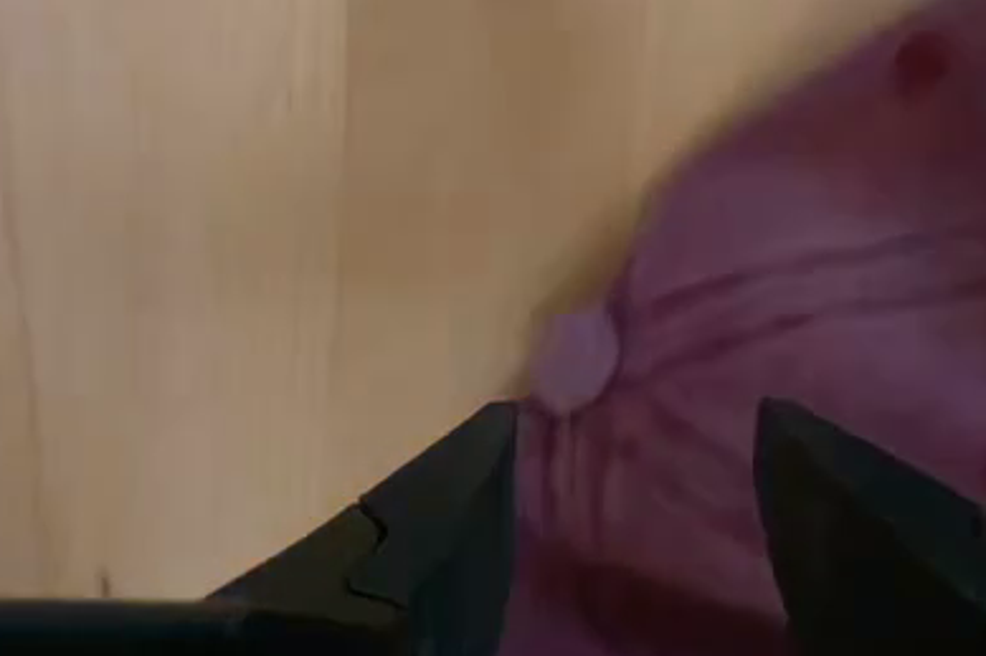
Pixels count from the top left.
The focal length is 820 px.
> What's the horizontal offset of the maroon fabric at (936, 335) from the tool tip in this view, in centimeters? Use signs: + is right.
+5.5
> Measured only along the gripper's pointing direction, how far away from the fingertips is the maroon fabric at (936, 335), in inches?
1.0
